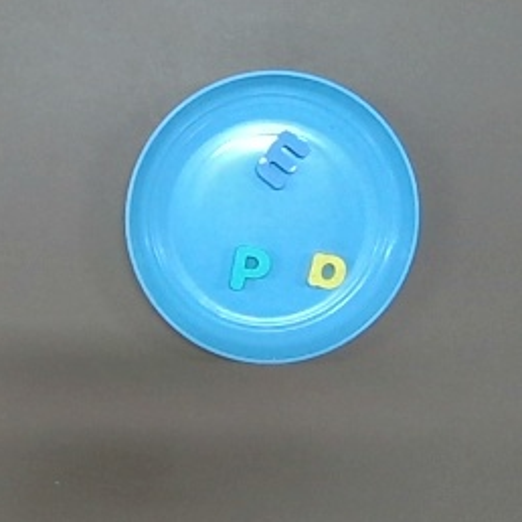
**Question:** will need to grip the blue plate, how wide is it
**Answer:** 197 mm

**Question:** Quick one: depth of the blue plate?
**Answer:** 546 mm

